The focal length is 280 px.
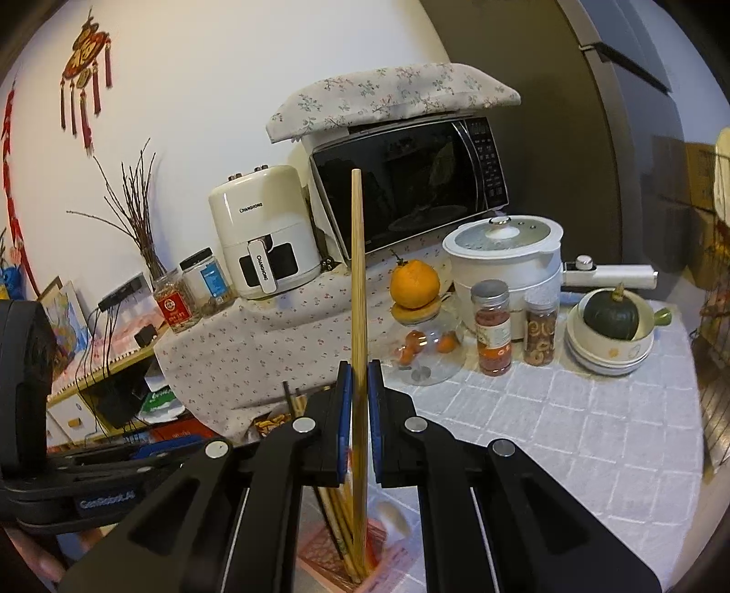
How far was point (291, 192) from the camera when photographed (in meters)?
0.605

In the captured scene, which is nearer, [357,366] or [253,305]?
[357,366]

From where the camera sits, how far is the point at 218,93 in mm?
622

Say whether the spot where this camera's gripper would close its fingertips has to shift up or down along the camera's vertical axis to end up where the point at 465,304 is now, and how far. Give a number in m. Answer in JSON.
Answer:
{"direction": "up", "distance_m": 0.031}

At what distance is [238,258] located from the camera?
602 mm

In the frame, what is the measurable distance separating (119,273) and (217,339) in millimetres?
576

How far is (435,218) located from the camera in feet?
1.970

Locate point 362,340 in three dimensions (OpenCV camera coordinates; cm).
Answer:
(0.1, 1.7, 12.3)

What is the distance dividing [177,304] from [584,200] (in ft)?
3.517

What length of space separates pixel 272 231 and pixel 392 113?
36.2cm

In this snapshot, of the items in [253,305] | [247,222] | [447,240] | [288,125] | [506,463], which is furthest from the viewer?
[253,305]

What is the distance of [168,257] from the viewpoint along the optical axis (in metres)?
0.771

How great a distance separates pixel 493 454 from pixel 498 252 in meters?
0.384

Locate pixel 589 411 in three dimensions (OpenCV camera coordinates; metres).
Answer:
(0.317, 0.152, 0.268)

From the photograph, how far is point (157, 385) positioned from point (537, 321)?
99.0cm

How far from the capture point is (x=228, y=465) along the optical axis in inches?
2.48

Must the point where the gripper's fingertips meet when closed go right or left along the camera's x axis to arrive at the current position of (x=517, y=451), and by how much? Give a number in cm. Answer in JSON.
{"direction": "right", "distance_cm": 4.7}

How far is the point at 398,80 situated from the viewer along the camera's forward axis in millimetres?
449

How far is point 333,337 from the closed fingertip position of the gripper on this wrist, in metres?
0.563

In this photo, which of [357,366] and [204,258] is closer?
[357,366]

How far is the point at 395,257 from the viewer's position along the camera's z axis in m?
0.651

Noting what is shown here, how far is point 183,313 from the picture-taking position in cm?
60.7

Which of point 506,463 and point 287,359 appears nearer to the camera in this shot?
point 506,463

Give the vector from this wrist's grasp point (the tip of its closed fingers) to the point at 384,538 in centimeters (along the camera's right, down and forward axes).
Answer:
(1.9, 15.8, 4.0)

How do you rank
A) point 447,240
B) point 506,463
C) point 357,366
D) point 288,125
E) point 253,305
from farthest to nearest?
point 253,305 → point 447,240 → point 288,125 → point 357,366 → point 506,463

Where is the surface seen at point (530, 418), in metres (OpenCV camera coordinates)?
(0.235, 0.162, 0.311)

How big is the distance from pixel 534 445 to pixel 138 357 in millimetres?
918
